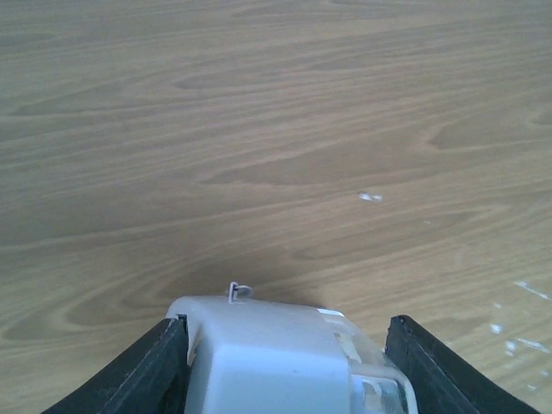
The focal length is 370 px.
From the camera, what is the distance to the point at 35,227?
0.259 metres

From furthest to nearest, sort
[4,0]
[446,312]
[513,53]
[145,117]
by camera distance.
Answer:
[513,53]
[4,0]
[145,117]
[446,312]

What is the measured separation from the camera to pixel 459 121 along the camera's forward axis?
1.073 feet

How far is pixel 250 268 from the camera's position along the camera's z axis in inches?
10.42

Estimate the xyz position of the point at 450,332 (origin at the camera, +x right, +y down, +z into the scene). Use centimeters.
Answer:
(12.6, 9.1, 26.4)

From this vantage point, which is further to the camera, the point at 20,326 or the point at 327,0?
the point at 327,0

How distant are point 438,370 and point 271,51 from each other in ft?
1.040

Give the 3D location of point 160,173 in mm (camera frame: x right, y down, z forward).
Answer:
(-87, -25, 281)

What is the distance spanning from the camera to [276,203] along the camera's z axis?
283 mm

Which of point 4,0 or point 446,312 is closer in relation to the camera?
point 446,312

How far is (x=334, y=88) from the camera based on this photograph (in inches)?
12.78

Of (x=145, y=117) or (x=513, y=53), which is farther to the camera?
(x=513, y=53)

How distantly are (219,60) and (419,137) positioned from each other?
0.608 feet

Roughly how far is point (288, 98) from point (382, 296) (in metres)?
0.177

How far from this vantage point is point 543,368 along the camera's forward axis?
0.262 m

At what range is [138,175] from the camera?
0.279 meters

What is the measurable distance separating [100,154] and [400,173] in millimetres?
236

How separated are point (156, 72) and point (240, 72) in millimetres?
70

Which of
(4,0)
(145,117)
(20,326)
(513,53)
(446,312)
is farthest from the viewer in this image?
(513,53)

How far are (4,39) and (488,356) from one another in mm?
451

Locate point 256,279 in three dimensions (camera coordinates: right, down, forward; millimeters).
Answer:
(-14, 51, 263)

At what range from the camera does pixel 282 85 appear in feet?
1.050

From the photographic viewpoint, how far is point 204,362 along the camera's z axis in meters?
0.078
